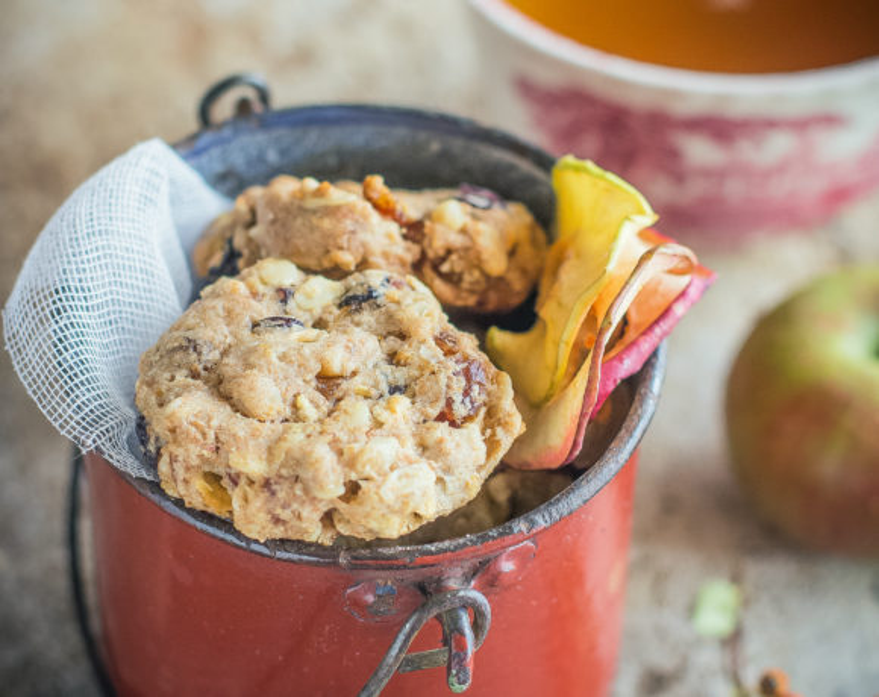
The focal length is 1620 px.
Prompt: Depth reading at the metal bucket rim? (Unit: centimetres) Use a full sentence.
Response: From the viewpoint of this photo, the metal bucket rim is 25.9 cm away.

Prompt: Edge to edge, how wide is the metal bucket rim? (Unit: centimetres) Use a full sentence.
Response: Side to side, the width of the metal bucket rim is about 9.3 cm.

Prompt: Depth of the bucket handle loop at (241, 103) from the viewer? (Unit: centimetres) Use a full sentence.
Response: The distance between the lens and the bucket handle loop at (241, 103) is 33.2 cm.

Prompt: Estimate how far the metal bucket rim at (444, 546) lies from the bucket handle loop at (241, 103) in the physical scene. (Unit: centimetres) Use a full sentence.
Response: The bucket handle loop at (241, 103) and the metal bucket rim at (444, 546) sit about 11.7 cm from each other.

